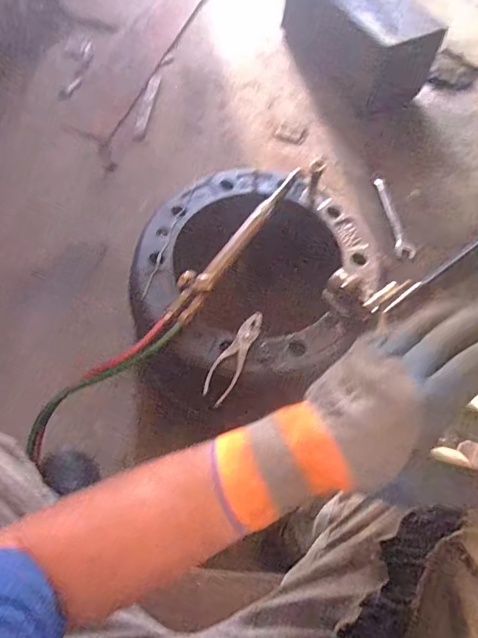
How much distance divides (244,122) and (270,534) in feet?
3.371

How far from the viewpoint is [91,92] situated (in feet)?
4.099

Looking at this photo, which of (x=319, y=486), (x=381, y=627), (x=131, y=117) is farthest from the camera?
(x=131, y=117)

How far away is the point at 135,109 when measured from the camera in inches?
48.96

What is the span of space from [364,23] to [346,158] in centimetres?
33.1

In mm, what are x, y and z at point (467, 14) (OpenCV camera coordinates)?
(757, -1012, 1499)

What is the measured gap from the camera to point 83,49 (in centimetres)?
128.0

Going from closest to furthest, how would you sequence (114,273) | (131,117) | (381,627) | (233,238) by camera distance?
(381,627) → (233,238) → (114,273) → (131,117)

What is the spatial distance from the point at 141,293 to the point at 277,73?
0.951 meters

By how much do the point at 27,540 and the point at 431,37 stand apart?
1.345 metres

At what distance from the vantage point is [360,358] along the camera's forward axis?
0.308 meters

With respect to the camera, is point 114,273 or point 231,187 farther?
point 114,273

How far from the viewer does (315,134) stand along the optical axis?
1210mm

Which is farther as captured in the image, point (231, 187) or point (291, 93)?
point (291, 93)

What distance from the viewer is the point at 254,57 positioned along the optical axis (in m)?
1.362

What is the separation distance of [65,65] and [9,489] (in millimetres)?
1230

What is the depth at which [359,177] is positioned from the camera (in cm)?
116.6

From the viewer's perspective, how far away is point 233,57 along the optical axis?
1343 mm

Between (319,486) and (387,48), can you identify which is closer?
(319,486)

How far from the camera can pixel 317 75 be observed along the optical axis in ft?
4.235

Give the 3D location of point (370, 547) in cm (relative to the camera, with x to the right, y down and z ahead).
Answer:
(11.5, 20.0, 39.5)

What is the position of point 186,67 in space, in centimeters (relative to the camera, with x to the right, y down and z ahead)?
(-15.2, -72.6, 130.3)

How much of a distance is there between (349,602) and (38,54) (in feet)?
4.751
